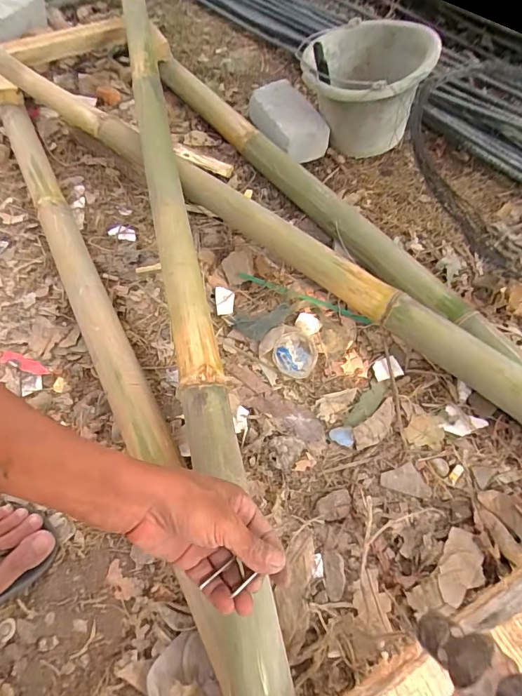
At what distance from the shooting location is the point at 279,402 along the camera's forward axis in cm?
58.7

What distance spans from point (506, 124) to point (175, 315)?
0.74 meters

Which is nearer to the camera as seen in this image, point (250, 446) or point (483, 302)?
point (250, 446)

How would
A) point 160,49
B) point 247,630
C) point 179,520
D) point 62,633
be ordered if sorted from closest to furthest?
point 179,520 → point 247,630 → point 62,633 → point 160,49

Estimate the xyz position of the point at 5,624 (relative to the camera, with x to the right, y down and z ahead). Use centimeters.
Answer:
(-29.0, 31.5, 46.6)

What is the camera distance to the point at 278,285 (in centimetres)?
70.0

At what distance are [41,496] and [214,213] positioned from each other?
0.59m

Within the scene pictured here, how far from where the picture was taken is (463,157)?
848 millimetres

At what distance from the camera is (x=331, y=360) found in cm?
62.7

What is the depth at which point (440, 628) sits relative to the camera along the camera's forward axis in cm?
28.7

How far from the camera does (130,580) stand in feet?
1.58

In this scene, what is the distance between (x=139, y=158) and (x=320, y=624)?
801 millimetres

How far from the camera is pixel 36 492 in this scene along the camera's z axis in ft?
1.01

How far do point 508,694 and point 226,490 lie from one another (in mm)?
220

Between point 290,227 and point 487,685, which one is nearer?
point 487,685

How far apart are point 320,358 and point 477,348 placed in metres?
0.21

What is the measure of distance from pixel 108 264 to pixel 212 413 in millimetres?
401

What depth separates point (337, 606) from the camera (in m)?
0.46

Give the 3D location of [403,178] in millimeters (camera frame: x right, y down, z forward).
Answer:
(285, -340, 821)

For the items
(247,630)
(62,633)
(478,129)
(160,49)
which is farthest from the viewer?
(160,49)

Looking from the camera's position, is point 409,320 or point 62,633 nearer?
point 62,633

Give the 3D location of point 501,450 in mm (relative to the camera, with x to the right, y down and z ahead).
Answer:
(319, 136, 544)

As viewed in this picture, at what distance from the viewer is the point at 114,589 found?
18.82 inches
